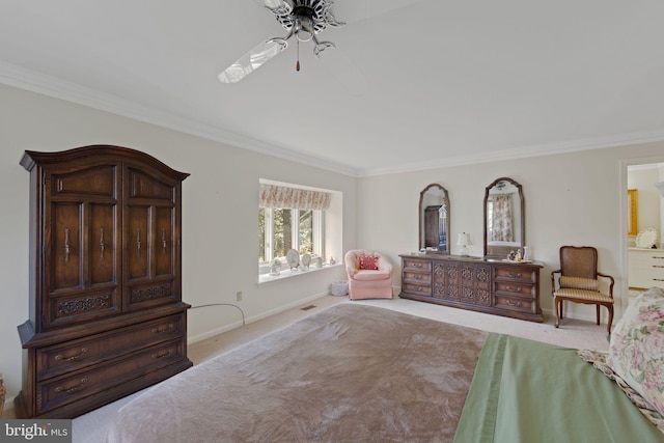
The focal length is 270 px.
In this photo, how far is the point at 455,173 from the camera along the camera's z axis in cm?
472

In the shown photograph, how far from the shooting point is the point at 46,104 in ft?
7.14

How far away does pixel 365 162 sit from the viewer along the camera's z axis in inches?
196

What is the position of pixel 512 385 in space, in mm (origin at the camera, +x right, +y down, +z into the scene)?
(706, 643, 1072)

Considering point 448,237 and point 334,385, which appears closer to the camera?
point 334,385

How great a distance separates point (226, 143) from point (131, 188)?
55.8 inches

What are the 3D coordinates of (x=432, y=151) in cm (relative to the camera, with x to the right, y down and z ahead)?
(156, -109, 427)

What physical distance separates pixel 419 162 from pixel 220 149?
132 inches

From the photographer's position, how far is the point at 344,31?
161 cm

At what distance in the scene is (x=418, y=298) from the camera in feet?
15.3

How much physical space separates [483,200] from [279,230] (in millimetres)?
3405

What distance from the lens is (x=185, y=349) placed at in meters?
2.50

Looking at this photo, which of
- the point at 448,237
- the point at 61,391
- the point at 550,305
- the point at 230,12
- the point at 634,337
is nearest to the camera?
the point at 634,337

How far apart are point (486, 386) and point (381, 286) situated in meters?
3.66

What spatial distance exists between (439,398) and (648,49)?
8.28ft

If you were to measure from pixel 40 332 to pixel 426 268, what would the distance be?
4503 millimetres

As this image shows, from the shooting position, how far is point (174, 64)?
195 cm

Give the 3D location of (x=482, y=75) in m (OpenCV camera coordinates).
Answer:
(1.14, -1.10, 2.06)

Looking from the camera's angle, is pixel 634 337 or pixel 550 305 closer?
pixel 634 337

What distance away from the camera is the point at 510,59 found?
1.88m

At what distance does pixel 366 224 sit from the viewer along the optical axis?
5742mm

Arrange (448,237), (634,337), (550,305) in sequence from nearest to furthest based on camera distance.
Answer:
1. (634,337)
2. (550,305)
3. (448,237)

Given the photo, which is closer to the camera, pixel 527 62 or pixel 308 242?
pixel 527 62
